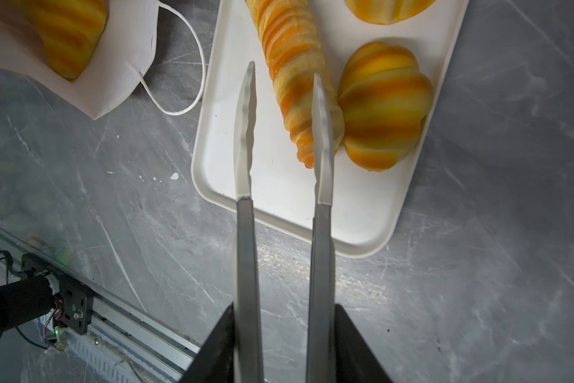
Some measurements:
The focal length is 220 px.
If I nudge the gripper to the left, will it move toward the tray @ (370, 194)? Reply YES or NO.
NO
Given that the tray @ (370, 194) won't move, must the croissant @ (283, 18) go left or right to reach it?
right
